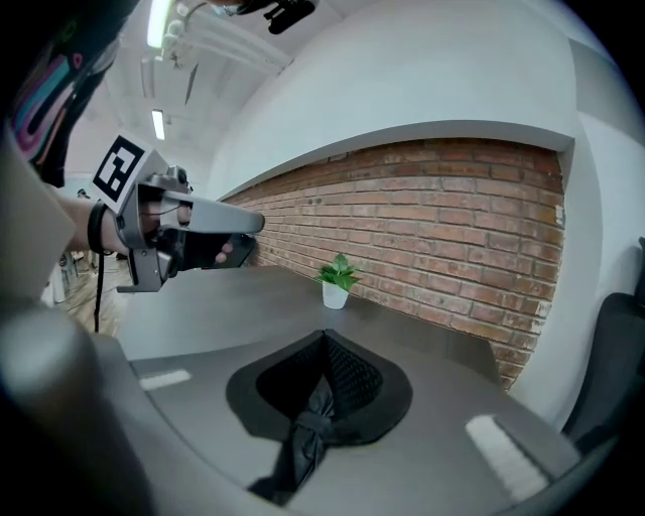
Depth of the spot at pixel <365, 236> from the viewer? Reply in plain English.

In this image, the depth of the spot at pixel <365, 236> is roughly 62.8 cm.

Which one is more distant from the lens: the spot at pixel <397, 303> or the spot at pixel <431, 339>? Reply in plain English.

Between the spot at pixel <397, 303> and the spot at pixel <431, 339>, the more distant from the lens is the spot at pixel <397, 303>.

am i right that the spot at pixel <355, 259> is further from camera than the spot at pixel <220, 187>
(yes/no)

no

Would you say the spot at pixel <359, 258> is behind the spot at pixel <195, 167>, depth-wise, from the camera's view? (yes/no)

no

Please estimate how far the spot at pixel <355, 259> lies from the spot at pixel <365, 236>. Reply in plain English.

The distance from the spot at pixel <355, 259> to the spot at pixel <365, 236> is 11.0 cm.

